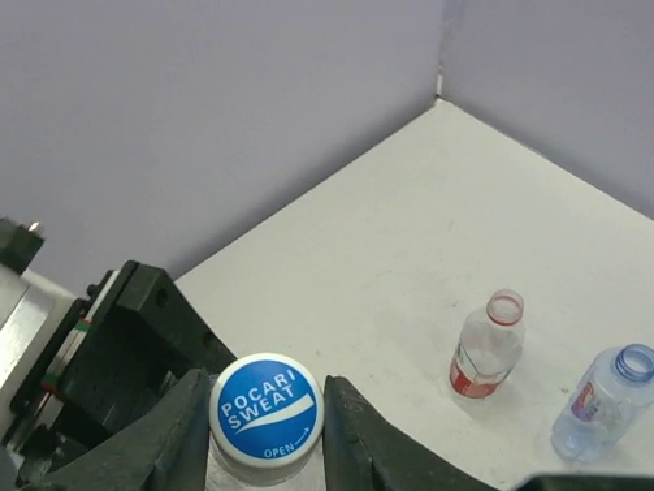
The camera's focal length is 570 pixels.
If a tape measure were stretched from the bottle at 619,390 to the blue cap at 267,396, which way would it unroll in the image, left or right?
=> left
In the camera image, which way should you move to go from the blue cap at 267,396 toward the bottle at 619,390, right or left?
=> right
